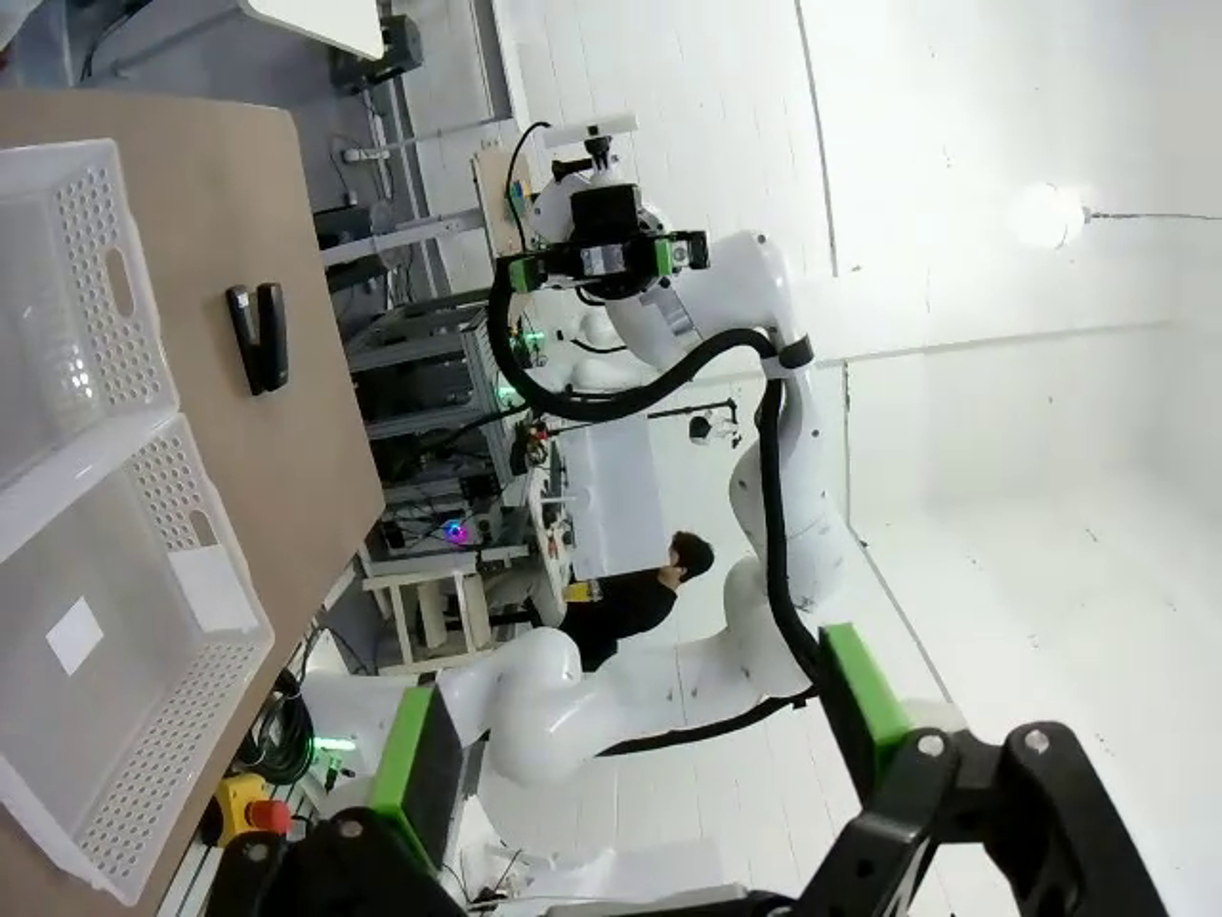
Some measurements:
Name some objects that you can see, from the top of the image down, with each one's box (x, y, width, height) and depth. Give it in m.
white plastic basket: [0, 141, 273, 763], 0.441 m
round light bulb: [1012, 183, 74, 65], 3.070 m

